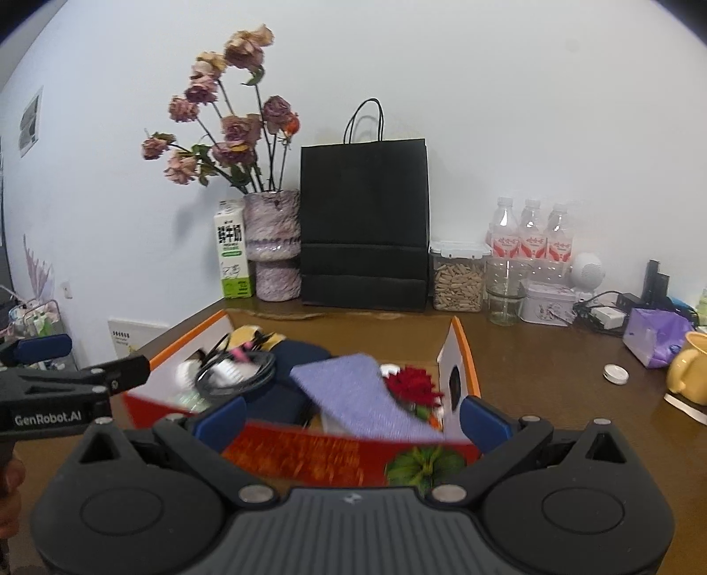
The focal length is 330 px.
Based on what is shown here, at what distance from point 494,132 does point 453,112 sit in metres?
0.096

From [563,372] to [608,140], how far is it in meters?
0.545

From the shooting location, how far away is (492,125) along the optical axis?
0.559 meters

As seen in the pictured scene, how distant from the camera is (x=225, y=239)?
71.0 centimetres

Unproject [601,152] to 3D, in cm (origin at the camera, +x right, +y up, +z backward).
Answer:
(53.8, 36.6, -49.9)

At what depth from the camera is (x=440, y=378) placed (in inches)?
15.76

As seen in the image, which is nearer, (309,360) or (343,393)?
(343,393)

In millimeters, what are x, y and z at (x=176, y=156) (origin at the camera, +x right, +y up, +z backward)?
(-360, 329, -535)

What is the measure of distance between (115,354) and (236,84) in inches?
47.25

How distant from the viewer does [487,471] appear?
0.063 meters

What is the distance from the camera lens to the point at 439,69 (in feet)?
1.758

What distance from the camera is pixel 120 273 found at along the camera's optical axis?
1000 mm

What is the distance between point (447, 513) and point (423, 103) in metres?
0.735

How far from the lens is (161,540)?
0.037m

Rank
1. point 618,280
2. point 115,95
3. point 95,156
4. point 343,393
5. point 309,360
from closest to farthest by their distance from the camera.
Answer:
point 343,393 → point 309,360 → point 618,280 → point 115,95 → point 95,156

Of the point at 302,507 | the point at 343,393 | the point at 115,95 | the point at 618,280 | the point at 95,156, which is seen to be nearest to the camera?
the point at 302,507

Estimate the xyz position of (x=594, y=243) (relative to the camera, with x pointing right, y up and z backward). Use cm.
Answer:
(53.4, 17.2, -58.1)

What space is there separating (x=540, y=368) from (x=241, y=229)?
658mm

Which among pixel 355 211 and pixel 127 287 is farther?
pixel 127 287

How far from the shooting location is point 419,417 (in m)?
0.288

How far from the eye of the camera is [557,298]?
53.2 centimetres

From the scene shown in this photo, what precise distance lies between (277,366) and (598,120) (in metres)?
0.794

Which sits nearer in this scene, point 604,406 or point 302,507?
point 302,507
